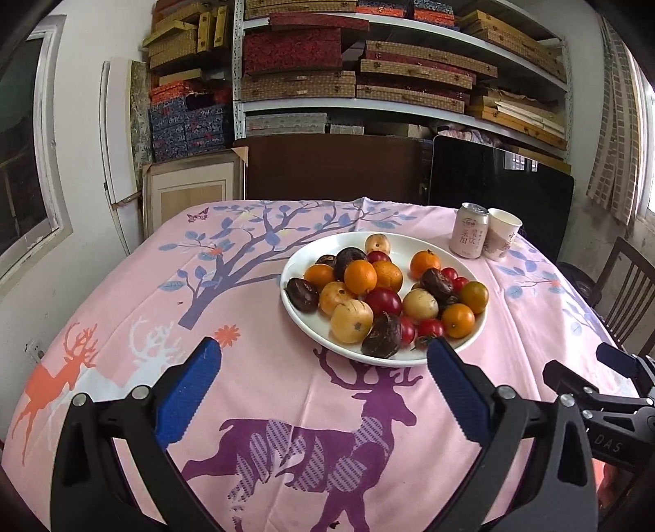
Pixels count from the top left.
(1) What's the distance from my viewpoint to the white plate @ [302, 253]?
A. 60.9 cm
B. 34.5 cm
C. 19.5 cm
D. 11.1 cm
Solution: B
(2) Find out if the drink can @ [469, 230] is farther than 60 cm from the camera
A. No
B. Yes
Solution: A
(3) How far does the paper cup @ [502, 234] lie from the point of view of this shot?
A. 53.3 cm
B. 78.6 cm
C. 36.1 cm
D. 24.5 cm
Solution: C
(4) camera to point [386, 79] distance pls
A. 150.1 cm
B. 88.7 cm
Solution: B
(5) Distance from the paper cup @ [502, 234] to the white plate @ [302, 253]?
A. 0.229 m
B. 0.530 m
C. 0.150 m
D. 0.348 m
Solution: D
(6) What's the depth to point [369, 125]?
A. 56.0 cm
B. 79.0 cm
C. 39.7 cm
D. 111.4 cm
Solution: D
